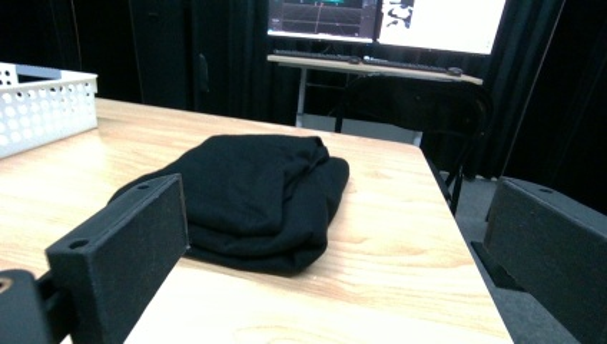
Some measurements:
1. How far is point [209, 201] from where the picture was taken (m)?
Depth: 0.246 m.
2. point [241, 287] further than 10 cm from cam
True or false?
True
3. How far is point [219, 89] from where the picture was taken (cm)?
202.6 cm.
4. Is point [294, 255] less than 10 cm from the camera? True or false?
False
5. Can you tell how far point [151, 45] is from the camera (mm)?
That's 1507 mm.
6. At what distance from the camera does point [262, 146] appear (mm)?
Looks like 367 mm.
